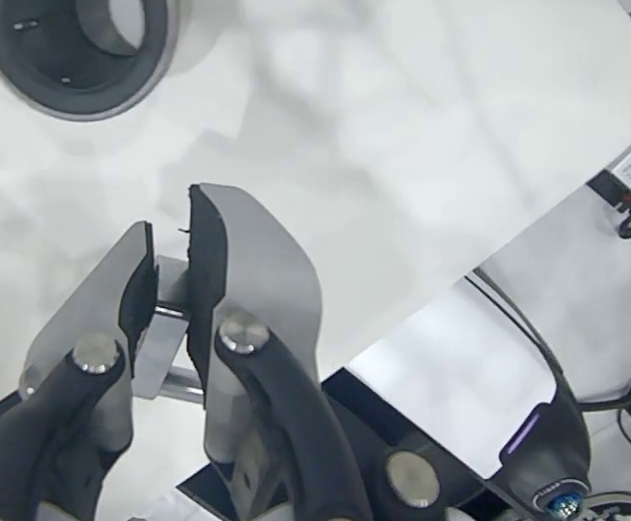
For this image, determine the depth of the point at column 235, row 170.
19.7 centimetres or so.
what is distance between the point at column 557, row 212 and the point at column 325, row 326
That's roughly 80.5 centimetres.
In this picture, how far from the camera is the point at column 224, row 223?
Around 10.7 centimetres.
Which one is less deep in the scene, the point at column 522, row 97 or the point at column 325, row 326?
The point at column 522, row 97 is closer.
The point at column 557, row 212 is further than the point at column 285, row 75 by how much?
The point at column 557, row 212 is farther by 74.9 centimetres.
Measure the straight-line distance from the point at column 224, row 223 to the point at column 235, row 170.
Roughly 9.6 centimetres in a straight line.
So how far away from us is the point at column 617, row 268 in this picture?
That's 99.1 centimetres.
